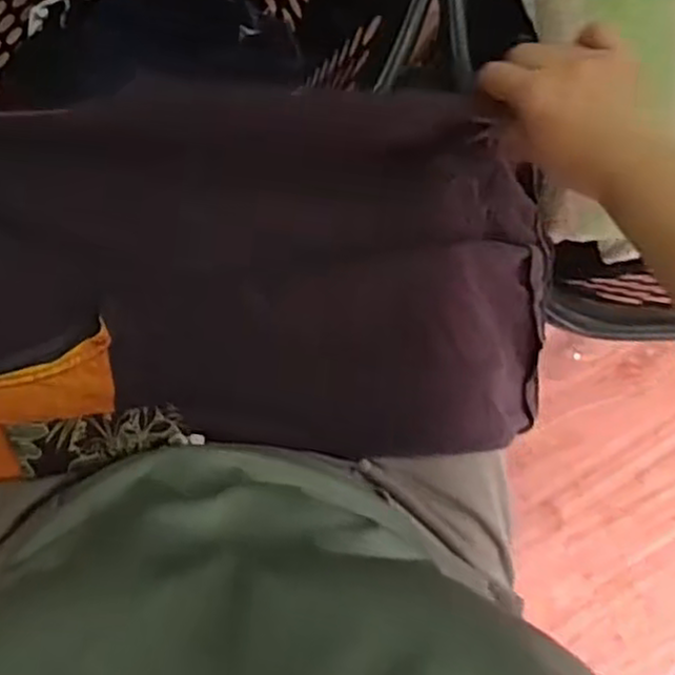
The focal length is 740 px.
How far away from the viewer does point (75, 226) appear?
1.494ft

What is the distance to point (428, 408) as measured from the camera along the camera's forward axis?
21.21 inches

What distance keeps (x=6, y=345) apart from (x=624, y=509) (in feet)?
2.816

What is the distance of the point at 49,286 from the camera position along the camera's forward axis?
483 mm

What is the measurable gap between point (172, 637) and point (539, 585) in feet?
3.029

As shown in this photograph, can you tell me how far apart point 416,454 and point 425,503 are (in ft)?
0.100

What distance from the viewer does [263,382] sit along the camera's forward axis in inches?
19.64

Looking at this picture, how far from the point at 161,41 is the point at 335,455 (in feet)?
1.574

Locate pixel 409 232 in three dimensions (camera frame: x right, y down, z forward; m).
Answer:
(0.045, -0.076, 0.526)

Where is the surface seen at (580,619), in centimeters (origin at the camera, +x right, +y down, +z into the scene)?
(29.3, 35.1, 112.2)

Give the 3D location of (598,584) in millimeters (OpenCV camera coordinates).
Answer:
(316, 304, 1118)

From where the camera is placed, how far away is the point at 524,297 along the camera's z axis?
23.23 inches

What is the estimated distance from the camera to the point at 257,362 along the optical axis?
49.5 centimetres

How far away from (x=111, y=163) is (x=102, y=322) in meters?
0.125

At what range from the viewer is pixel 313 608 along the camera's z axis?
0.992ft

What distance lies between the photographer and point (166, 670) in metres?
0.274

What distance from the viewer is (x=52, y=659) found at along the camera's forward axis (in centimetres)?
26.4

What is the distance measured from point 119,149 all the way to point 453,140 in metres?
0.259
